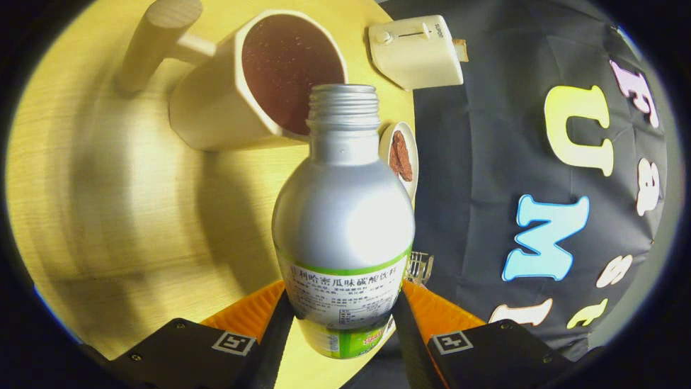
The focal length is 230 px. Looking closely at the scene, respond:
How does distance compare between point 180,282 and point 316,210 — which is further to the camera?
point 180,282

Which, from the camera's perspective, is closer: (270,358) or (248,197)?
(270,358)

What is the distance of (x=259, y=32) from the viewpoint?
0.311ft

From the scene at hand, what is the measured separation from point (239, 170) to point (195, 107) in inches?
3.51

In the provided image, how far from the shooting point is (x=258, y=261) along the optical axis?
19.5 centimetres

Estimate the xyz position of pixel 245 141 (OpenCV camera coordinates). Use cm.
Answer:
(-5.3, -3.2, 11.2)

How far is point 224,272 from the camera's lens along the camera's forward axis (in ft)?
0.546

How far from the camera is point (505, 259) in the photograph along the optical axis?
58.3 centimetres

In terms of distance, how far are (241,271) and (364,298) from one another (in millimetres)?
137

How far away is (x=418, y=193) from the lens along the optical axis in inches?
27.99

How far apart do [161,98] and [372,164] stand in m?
0.162

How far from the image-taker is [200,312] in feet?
0.466

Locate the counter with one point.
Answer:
(98, 210)

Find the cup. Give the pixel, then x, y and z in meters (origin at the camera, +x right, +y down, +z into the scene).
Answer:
(224, 104), at (-0.053, -0.045, 0.085)

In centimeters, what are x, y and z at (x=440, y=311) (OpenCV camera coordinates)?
(4.7, 6.7, 9.5)

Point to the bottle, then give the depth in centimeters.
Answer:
[343,224], 7.8 centimeters

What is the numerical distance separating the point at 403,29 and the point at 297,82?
0.344m

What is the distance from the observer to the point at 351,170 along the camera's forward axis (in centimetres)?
8.3

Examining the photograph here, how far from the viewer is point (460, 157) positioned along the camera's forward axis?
2.071ft

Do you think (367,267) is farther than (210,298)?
No
